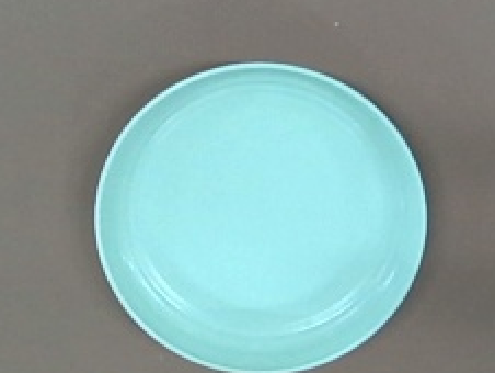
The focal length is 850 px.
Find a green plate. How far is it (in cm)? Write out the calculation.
Position in the image: (259, 218)
Endpoints: (95, 220), (428, 220)
Span in pixels = 428 - 95 = 333 px
True span ~ 20.4 cm
Depth = focal length * true span / span in pixels = 850 * 20.4 / 333 = 52.1 cm
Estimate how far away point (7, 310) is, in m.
0.549
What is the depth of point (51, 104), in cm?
51.3
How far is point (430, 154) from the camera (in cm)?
52.5
